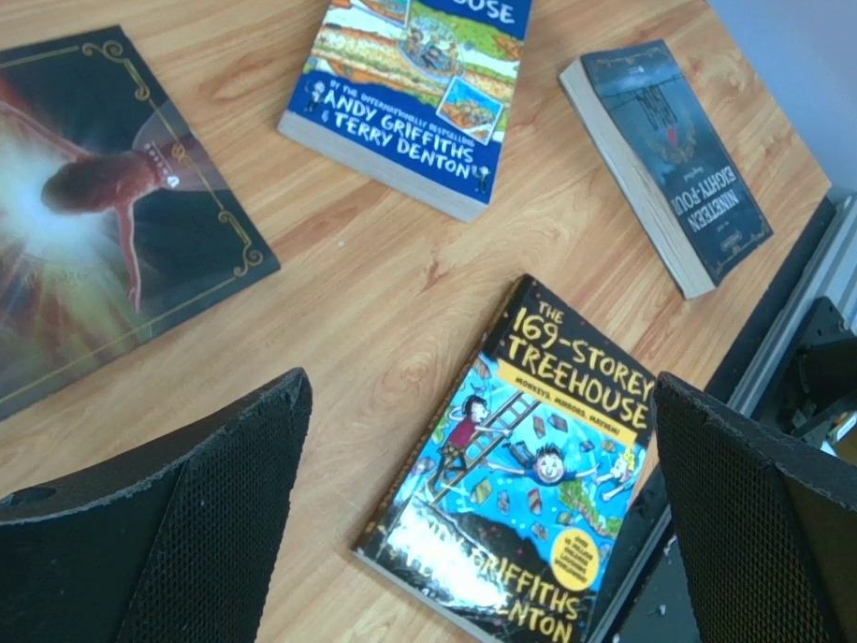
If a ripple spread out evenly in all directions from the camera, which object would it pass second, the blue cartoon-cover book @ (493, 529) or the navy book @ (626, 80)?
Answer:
the navy book
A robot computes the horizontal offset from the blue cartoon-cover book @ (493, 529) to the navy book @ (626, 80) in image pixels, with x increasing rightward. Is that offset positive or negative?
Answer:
positive
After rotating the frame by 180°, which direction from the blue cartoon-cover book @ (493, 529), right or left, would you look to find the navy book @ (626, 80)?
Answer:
left
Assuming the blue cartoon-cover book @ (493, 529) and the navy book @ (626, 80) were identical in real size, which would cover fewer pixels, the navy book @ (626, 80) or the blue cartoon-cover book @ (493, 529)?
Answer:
the navy book
